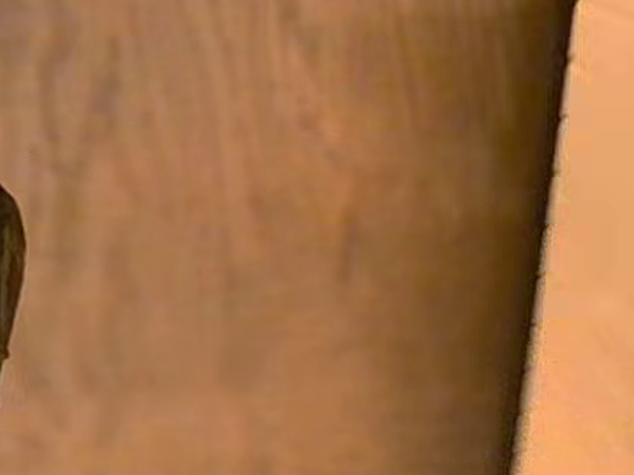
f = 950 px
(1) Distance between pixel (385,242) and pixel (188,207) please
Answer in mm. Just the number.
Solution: 107
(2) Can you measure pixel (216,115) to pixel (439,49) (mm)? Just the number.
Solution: 115
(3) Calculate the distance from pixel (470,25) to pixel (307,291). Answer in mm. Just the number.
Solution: 158
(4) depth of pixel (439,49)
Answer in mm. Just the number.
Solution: 479
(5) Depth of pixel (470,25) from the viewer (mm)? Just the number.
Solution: 478
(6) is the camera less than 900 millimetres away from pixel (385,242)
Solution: yep
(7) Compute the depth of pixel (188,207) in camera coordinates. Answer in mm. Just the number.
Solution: 475
